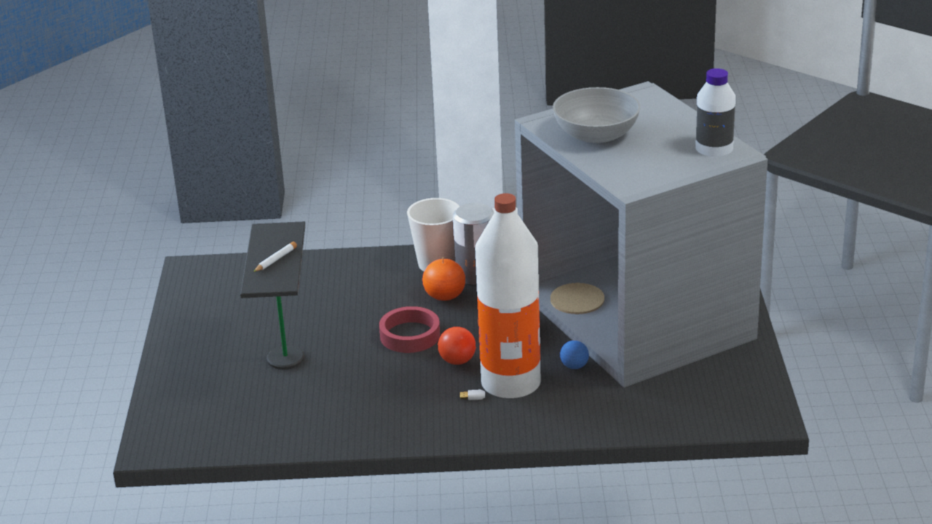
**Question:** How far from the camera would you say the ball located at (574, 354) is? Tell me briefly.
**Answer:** Depth: 2.52 metres.

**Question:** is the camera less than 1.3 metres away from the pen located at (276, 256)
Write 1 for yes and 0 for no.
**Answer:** 0

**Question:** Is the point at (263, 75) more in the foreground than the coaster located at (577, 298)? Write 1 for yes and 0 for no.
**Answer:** 0

